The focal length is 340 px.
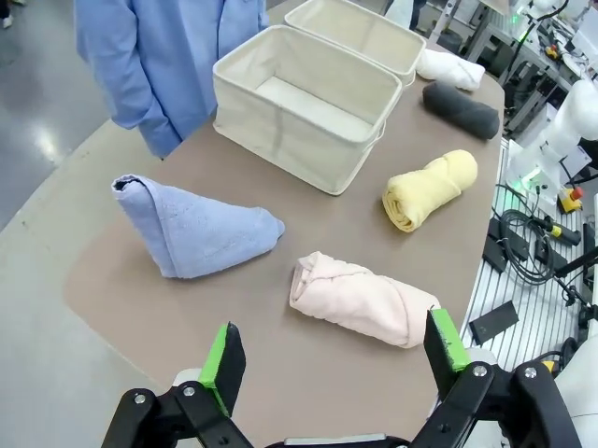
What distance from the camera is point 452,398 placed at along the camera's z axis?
8.0 centimetres

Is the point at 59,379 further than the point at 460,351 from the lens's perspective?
Yes

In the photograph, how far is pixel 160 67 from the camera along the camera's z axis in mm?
617

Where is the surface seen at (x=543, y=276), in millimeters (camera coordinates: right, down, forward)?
(668, 131, 748)

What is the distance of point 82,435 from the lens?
96.2cm

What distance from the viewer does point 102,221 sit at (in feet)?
4.469

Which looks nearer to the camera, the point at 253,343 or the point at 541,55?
the point at 253,343

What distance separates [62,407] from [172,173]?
3.870 ft

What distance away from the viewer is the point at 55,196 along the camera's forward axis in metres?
1.366

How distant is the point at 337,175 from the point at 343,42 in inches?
18.16

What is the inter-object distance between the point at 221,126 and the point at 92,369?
112.0 cm

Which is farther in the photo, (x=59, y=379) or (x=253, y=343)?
(x=59, y=379)

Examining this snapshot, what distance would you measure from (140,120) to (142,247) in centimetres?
34.4

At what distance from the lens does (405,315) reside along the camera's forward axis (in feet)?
1.430

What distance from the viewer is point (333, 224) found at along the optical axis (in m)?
0.563

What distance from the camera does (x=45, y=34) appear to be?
1.958m

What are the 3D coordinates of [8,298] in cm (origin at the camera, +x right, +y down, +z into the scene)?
(-131.0, 31.5, 110.5)

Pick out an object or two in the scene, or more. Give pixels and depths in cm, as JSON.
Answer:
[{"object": "blue cone", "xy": [192, 227], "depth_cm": 38.1}, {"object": "pink roll", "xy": [362, 299], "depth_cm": 43.3}]
